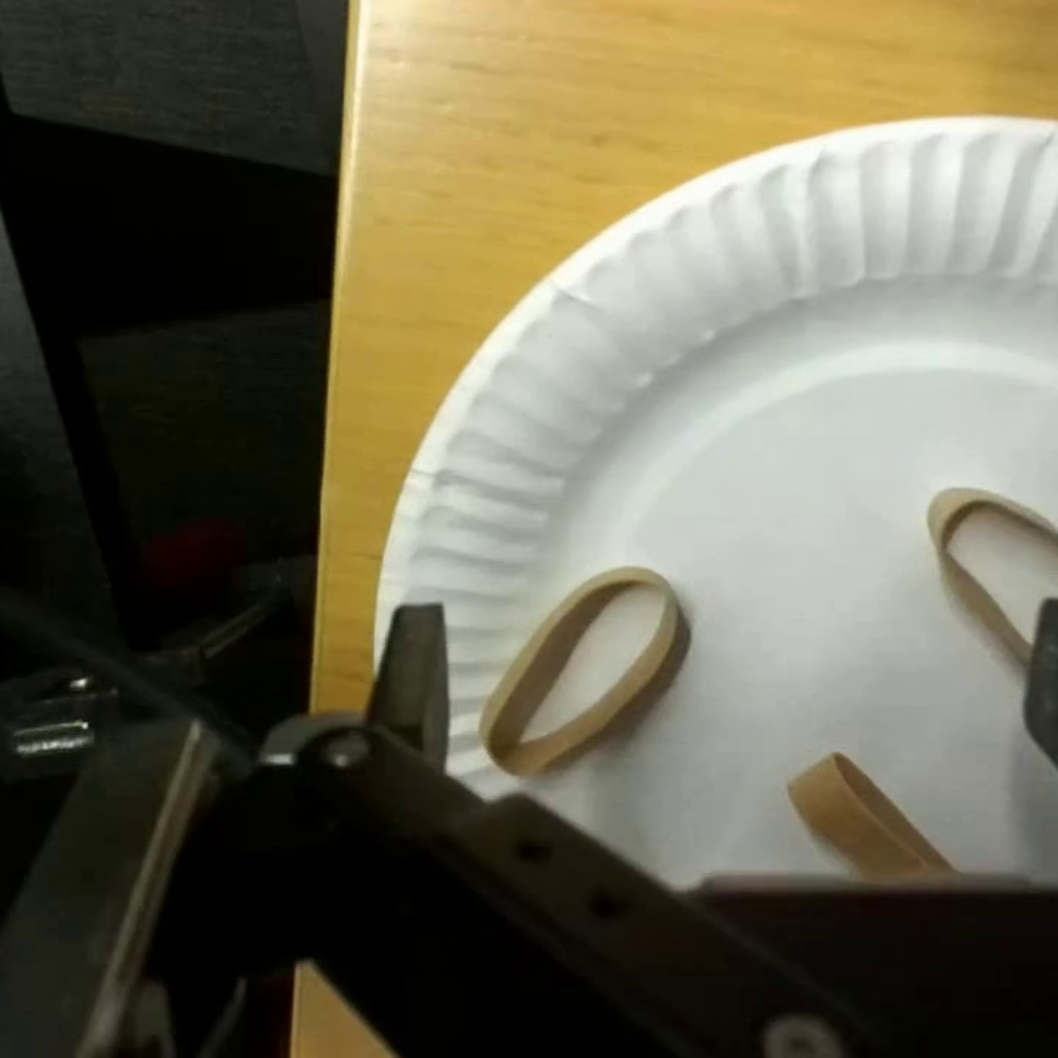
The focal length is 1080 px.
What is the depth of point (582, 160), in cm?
22.1
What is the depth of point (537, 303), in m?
0.217
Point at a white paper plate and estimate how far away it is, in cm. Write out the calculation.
Location: (1026, 310)
Endpoints: (928, 833), (955, 119)
Size in the image = √((955 - 928)² + (833 - 119)²) = 715 px
Actual size ≈ 14.8 cm
Distance from the camera = focal length · actual size / size in the image = 1080 · 14.8 / 715 = 22.4 cm
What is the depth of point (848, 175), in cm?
20.2
